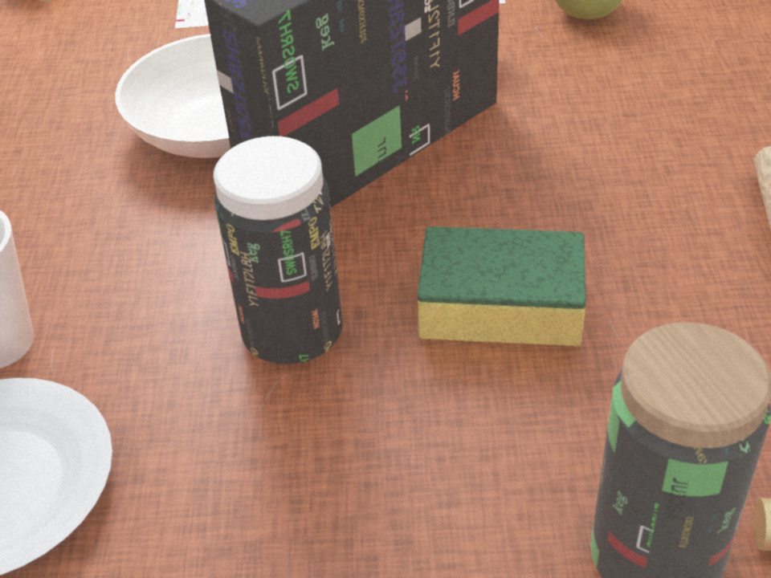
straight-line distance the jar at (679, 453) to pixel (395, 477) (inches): 7.8
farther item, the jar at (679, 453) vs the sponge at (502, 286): sponge
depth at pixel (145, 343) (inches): 27.8
